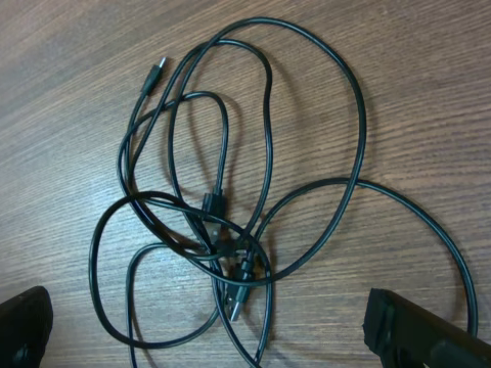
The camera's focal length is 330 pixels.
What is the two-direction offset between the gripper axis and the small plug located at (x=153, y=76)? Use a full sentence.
The alignment correction needed for the small plug located at (x=153, y=76) in the end effector's frame is 1.6 in left and 1.7 in up.
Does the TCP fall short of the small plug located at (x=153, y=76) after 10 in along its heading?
no
